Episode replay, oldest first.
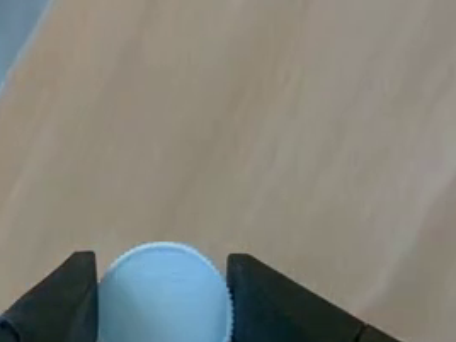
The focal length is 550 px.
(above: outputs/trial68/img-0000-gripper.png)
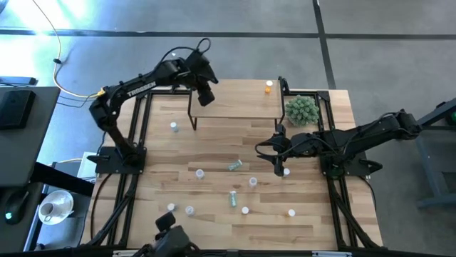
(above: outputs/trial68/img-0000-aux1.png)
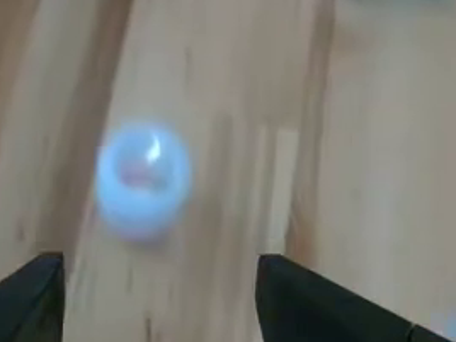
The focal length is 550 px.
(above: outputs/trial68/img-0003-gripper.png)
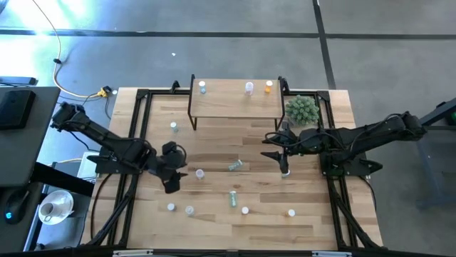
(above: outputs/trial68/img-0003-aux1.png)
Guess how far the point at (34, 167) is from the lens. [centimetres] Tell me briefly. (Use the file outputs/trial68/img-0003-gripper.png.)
23.5 cm, roughly.
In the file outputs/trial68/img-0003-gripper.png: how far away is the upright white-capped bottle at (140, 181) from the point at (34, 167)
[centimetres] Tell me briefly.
7.8 cm
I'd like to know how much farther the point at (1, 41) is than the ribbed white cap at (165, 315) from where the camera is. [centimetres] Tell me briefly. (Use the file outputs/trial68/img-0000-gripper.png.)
Just about 75.2 cm.
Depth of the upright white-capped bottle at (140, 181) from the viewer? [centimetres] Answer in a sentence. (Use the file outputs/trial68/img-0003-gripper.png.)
I'd estimate 18.2 cm.
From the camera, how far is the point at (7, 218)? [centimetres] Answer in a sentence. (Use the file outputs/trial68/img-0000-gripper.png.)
Its depth is about 16.2 cm.
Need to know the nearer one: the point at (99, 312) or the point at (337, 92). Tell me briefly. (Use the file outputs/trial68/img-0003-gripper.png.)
The point at (99, 312).
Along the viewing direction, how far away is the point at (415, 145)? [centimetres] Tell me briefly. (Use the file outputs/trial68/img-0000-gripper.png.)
17.0 cm.
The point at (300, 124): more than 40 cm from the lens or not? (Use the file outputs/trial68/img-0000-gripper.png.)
No.
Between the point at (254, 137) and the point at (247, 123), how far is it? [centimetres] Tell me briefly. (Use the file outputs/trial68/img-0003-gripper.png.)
Roughly 0.7 cm.
